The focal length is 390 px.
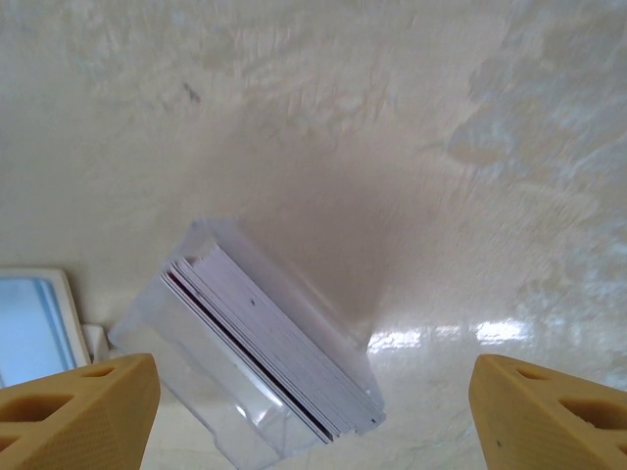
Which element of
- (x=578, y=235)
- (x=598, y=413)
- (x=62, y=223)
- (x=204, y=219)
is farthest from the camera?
(x=62, y=223)

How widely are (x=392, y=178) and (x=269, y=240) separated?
7.3 cm

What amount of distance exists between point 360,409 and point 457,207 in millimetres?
103

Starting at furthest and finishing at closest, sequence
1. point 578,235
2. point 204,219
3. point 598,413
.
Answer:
point 204,219 → point 578,235 → point 598,413

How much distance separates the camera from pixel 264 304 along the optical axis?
133 mm

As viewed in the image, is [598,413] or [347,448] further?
[347,448]

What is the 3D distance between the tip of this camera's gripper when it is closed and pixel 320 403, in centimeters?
4.9

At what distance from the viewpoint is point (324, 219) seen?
0.20 metres

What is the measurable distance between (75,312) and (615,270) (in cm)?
31.0

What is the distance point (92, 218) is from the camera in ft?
0.78

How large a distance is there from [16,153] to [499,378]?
0.934ft

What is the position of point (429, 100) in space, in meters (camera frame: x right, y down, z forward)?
(0.054, -0.060, 0.175)

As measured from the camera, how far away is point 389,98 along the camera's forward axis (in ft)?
0.59

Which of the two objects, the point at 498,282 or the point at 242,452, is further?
the point at 242,452

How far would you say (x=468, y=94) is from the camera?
0.17 metres

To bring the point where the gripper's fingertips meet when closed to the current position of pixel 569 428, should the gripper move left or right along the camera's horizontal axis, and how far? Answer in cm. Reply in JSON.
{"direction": "right", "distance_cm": 4.0}

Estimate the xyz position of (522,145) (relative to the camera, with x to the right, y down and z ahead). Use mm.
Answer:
(94, -39, 170)

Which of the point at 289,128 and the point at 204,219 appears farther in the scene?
the point at 204,219

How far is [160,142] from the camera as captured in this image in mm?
212

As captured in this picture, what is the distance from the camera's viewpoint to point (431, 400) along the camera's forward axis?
0.21 m

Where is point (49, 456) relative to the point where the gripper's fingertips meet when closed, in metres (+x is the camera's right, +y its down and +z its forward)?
(-0.041, 0.001, -0.035)

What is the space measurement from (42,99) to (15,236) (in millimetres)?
96

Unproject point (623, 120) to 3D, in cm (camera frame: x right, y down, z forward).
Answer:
(13.0, -4.6, 15.9)

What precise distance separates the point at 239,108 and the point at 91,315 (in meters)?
0.17

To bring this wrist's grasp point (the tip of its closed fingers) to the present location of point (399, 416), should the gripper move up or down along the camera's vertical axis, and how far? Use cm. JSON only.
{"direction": "down", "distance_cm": 7.2}

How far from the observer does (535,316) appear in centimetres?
18.8

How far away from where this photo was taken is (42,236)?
0.819ft
